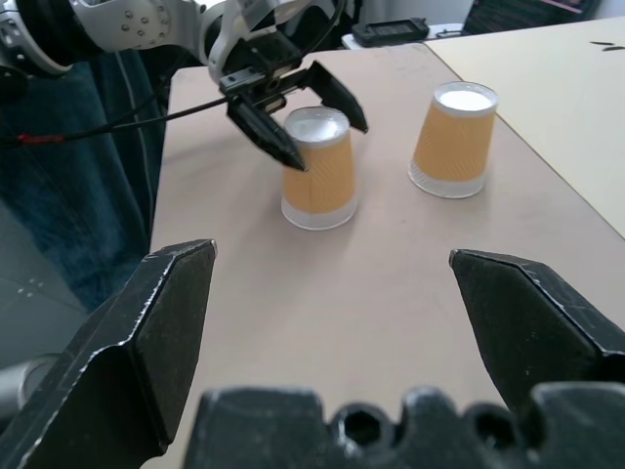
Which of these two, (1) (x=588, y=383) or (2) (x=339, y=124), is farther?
(2) (x=339, y=124)

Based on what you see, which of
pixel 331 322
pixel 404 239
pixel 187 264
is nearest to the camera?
pixel 187 264

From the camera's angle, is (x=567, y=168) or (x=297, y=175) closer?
(x=297, y=175)

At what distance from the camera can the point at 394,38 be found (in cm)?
88.6

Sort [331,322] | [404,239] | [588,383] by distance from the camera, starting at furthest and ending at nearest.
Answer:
[404,239] > [331,322] > [588,383]

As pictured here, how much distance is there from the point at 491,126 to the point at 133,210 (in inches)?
26.25

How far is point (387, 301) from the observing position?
28.2 cm

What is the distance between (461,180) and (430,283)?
109mm

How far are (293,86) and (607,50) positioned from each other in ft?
1.811

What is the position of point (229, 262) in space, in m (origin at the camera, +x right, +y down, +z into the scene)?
(-0.063, 0.023, 0.310)

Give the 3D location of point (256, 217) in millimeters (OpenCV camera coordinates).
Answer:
(-45, -15, 345)

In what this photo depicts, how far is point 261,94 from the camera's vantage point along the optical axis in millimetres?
309

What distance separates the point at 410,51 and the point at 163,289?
0.647 meters

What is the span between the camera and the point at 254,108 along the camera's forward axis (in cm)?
28.1

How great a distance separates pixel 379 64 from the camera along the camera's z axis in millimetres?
571

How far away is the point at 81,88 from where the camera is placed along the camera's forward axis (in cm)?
56.7

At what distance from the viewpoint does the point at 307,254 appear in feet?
1.034

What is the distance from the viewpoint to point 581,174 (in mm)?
378

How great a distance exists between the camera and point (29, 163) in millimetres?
577

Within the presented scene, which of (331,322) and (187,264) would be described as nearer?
(187,264)

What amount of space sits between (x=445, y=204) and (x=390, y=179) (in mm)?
59

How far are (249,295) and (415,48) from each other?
1.711ft

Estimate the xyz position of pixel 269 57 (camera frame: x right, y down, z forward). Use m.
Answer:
(-0.029, -0.135, 0.293)
